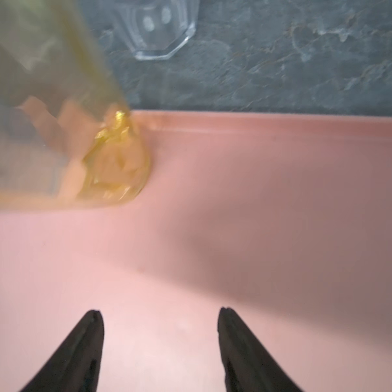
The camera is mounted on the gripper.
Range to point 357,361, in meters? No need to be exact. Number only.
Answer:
0.14
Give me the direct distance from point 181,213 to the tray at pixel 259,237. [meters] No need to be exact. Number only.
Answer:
0.05
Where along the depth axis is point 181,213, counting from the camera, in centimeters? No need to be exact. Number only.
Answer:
16
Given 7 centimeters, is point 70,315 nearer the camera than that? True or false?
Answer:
False.
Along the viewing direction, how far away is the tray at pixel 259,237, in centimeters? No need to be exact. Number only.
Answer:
15
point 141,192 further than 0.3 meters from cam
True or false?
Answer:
False.
